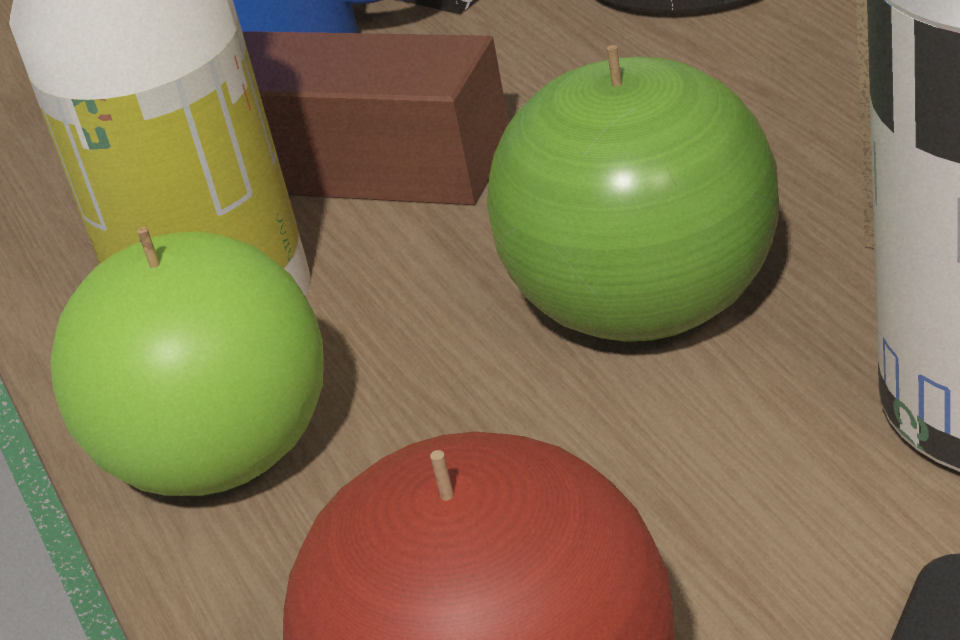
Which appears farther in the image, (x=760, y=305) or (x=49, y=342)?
(x=49, y=342)

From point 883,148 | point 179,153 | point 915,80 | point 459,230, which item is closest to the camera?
point 915,80

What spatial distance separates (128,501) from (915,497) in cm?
19.3

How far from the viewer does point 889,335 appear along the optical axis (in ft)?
1.266

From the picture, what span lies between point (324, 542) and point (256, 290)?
0.101 meters

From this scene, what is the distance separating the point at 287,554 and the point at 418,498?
0.341 feet

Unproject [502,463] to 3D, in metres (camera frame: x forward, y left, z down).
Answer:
(0.319, -0.004, 0.027)

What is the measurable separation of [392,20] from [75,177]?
7.64 inches

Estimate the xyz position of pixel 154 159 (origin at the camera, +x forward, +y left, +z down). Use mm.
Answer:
(436, 83, -41)

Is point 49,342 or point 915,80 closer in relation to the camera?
point 915,80

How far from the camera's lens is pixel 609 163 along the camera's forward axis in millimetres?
405

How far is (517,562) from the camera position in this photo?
0.302 meters

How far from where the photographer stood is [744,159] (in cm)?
41.3

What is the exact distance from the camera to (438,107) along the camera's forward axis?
0.491 m

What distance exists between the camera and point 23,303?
51.1cm

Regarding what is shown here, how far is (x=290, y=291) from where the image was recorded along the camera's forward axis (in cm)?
41.3

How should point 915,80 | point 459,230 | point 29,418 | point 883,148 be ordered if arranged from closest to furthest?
point 915,80
point 883,148
point 29,418
point 459,230

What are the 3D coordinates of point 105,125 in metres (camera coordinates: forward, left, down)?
(0.430, 0.094, -0.049)

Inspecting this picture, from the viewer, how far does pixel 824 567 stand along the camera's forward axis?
1.236ft

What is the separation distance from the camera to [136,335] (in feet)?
1.285

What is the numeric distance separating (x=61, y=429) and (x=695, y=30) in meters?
0.250

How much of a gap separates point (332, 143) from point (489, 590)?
241 millimetres
